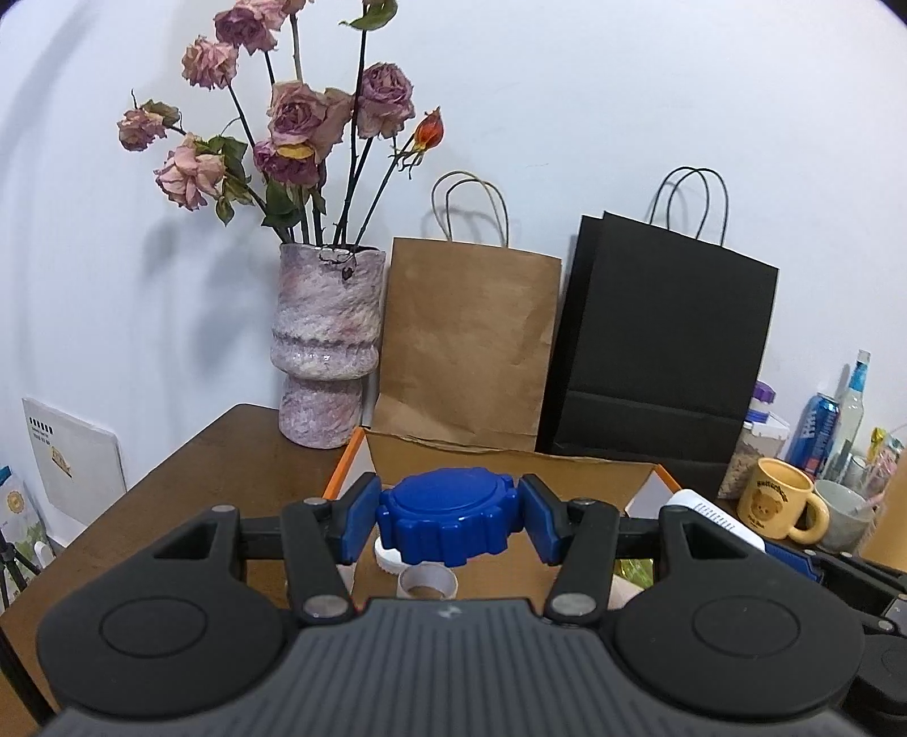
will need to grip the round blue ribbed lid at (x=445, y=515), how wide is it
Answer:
0.046 meters
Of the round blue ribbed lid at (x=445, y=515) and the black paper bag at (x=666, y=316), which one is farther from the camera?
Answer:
the black paper bag
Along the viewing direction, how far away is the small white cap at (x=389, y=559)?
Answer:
0.321 meters
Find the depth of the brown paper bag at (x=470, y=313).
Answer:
0.497 meters
